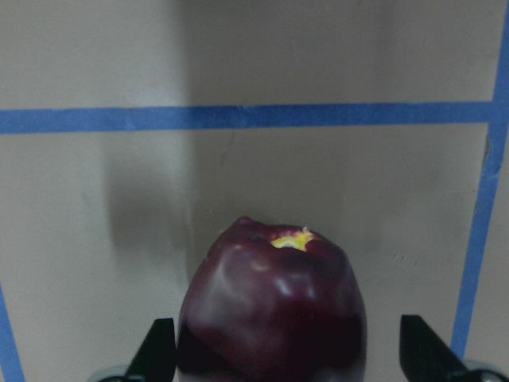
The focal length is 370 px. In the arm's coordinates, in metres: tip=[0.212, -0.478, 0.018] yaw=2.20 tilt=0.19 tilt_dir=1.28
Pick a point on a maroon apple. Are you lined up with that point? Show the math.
Maroon apple: at (271, 294)
Going straight down, the gripper lands at: (285, 324)
Offset right in the picture ~ -0.007 m
Offset up in the picture ~ 0.023 m
Picture right, in the arm's axes = (cos(yaw), sin(yaw)) = (cos(2.20), sin(2.20)) = (-0.589, 0.808)
Picture up, in the arm's axes = (-sin(yaw), cos(yaw)) = (-0.808, -0.589)
Move = offset right * picture right + offset up * picture up = -0.007 * (-0.589, 0.808) + 0.023 * (-0.808, -0.589) = (-0.014, -0.019) m
Goal = tip + move = (0.212, -0.478) + (-0.014, -0.019) = (0.198, -0.497) m
Length of the move = sqrt((-0.014)**2 + (-0.019)**2) = 0.024 m
Lined up (within 0.02 m)? 0.024 >= 0.02, so no
